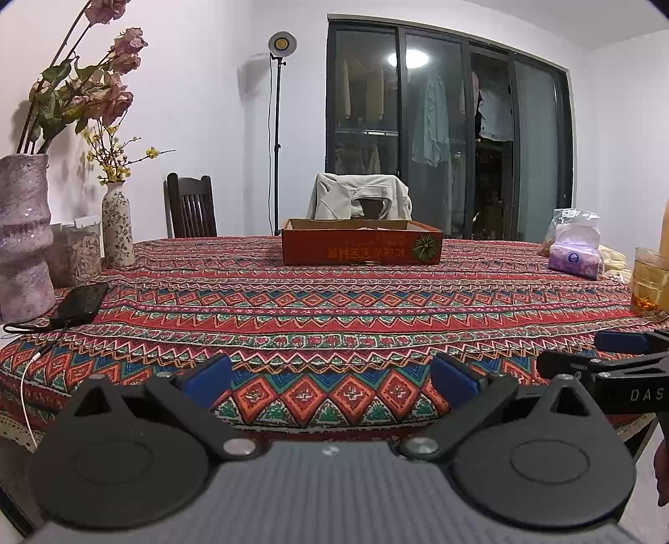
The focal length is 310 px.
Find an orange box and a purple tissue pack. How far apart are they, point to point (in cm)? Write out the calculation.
Orange box: pixel (310, 240), depth ≈ 58.3 cm
Purple tissue pack: pixel (575, 254), depth ≈ 55.1 cm
Gap in the image plane ≈ 59.5 cm
Depth gap = 58.3 - 55.1 = 3.2 cm
Distance = √(gap in the image plane² + depth gap²) = √(59.5² + 3.2²) = 59.6 cm
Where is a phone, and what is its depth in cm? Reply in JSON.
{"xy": [80, 306], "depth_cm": 32.4}
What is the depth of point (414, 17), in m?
1.756
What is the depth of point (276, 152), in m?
1.852
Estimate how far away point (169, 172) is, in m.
0.993
